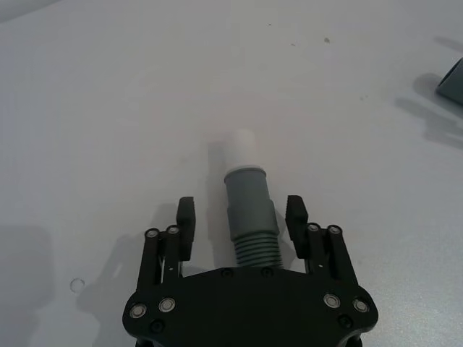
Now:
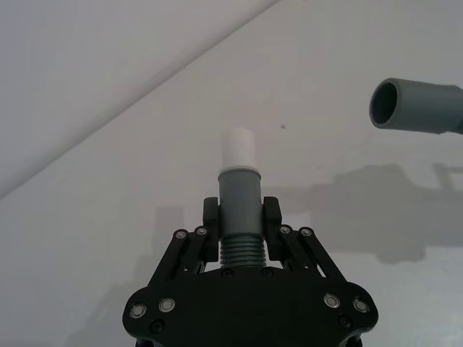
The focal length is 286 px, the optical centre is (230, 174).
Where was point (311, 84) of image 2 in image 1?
[344, 20]
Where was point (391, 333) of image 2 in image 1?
[398, 301]
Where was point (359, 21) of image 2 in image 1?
out of view
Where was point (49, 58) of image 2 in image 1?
out of view
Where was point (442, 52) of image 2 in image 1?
out of view
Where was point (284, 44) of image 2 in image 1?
out of view
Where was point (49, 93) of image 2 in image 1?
out of view
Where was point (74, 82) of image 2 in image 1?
out of view
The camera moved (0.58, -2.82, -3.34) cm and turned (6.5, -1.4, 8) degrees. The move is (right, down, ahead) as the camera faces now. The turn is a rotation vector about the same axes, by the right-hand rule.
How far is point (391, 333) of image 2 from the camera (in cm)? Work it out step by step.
Match in image 1: (398, 301)
Lens distortion: small
Without the rotation = (398, 301) rotated by (-6.5, 1.4, -8) degrees = (437, 317)
Shift in x = 437 - 391 = 46 px
Pixels from centre = 437 - 230 = 207 px
Depth = (focal length * move right - pixels from centre * move ahead) / shift = (286 * 0.58 - 207 * (-3.34)) / 46 = (165.88 - (-691.38)) / 46 = 857.26 / 46 = 18.6 cm
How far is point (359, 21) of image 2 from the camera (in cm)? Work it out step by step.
Match in image 1: out of view, so can't triangulate
Depth ~ 37.7 cm
